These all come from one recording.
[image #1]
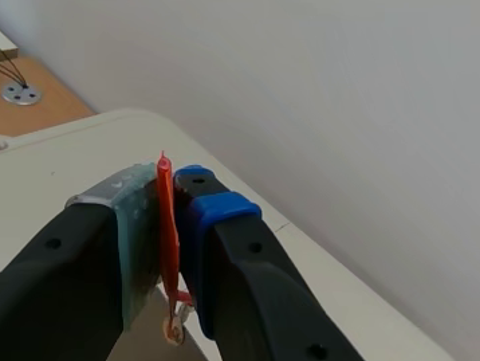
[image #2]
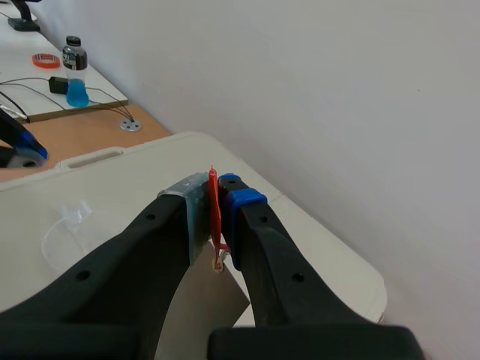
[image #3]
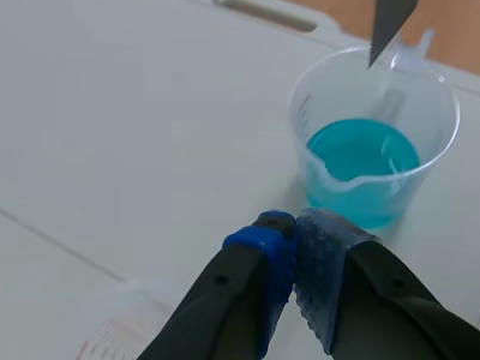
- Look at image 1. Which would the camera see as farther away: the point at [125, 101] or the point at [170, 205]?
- the point at [125, 101]
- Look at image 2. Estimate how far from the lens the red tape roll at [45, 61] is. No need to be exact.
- ~113 centimetres
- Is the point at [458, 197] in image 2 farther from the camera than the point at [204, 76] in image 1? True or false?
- false
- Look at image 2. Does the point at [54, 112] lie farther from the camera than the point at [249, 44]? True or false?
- true
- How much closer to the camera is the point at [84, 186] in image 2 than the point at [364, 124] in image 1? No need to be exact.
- 19 centimetres
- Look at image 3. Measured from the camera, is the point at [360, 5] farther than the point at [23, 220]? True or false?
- true
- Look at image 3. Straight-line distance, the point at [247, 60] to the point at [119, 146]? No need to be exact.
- ~13 centimetres
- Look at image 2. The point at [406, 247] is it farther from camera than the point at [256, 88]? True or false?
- false
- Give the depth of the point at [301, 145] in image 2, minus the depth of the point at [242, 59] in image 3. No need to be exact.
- 31 centimetres
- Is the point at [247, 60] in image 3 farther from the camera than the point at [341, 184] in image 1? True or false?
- false
